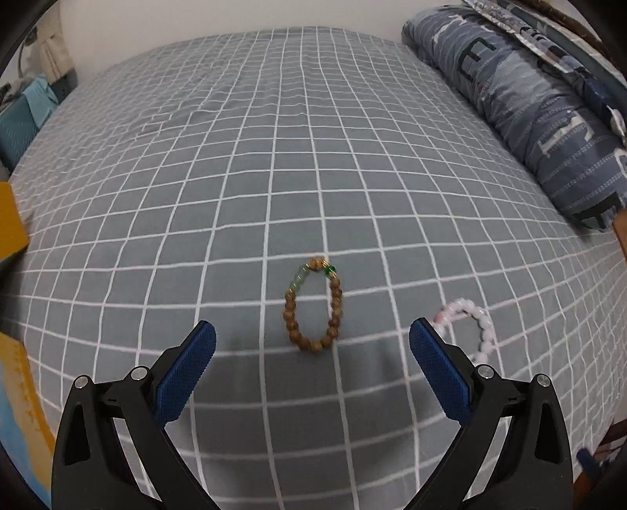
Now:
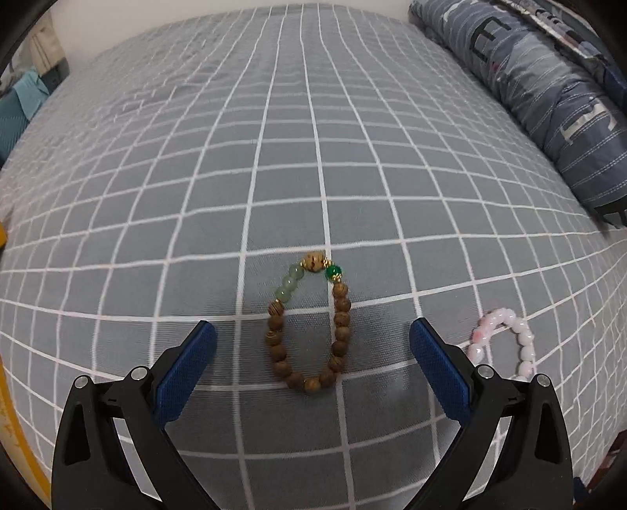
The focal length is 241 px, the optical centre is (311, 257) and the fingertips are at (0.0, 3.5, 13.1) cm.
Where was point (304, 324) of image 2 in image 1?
[309, 306]
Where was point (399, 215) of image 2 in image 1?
[380, 230]
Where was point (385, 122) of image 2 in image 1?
[373, 150]
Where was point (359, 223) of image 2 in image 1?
[349, 236]
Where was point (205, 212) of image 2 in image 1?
[232, 227]
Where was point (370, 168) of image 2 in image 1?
[359, 193]
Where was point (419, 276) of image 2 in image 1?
[393, 274]
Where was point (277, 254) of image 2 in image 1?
[290, 258]
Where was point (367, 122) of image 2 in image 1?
[358, 152]
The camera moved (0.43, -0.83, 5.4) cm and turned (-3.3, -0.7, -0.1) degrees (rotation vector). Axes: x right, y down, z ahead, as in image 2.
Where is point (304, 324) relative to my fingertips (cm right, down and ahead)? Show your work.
Same point in image 1: (309, 306)
Lens distortion: small
Corrected for the turn = (309, 306) rotated by (3.3, 0.7, 0.1) degrees = (312, 292)
Parallax in y = 292 - 324 = -32 px
Pixels from centre = 292 - 257 = 35 px
Depth = (focal length * move down - pixels from centre * move ahead) / parallax = (241 * (-0.83) - 35 * 5.4) / (-32) = (-200.03 - 189) / (-32) = -389.03 / (-32) = 12.2 cm
Right of the camera = (x - centre x) * depth / focal length = (304 - 311) * 12.2 / 241 = -0.4 cm
Down from the camera = (y - centre y) * depth / focal length = (324 - 257) * 12.2 / 241 = 3.4 cm
Offset = (right, down, depth) - fingertips = (-0.4, 3.4, 12.2) - (0.0, 3.5, 13.1) = (-0.4, -0.1, -0.9) cm
Is that point where the fingertips would close? yes
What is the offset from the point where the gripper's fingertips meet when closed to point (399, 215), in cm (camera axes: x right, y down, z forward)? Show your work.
Same point in image 1: (380, 230)
Lens distortion: too large to triangulate
Estimated depth ~ 15.8 cm
Right of the camera ~ 6.1 cm
Down from the camera ~ -2.9 cm
Offset = (right, down, depth) - fingertips = (6.1, -2.9, 15.8) - (0.0, 3.5, 13.1) = (6.1, -6.4, 2.7) cm
Is that point where the fingertips would close? no
